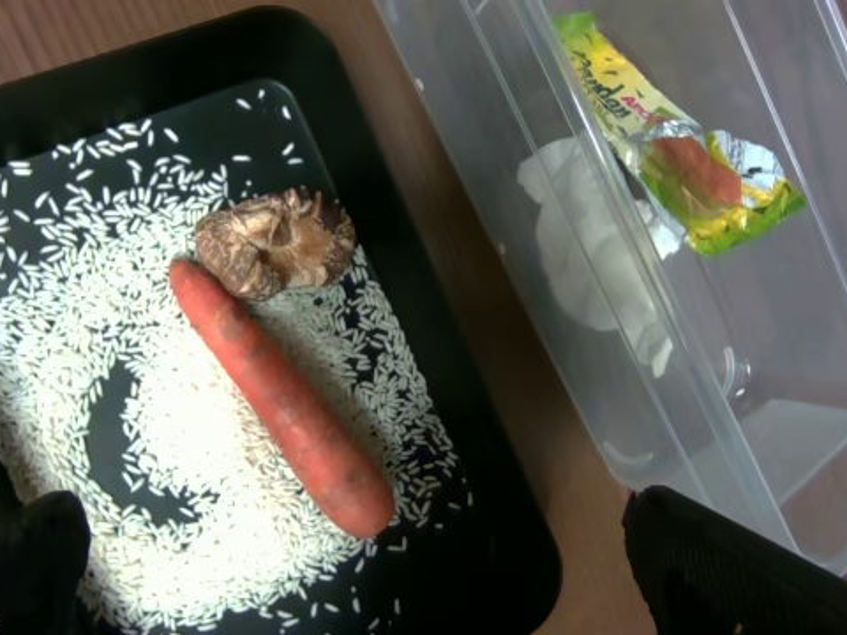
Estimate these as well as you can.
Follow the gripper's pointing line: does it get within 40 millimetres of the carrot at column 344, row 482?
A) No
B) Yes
A
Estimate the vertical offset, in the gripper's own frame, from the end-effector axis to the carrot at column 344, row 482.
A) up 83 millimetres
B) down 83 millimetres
B
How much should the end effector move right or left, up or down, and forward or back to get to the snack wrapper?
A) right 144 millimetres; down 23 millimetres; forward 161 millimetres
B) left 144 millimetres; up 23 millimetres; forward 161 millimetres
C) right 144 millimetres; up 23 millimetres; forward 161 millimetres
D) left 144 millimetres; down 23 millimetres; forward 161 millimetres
C
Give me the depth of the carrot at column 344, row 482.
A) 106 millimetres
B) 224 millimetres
B
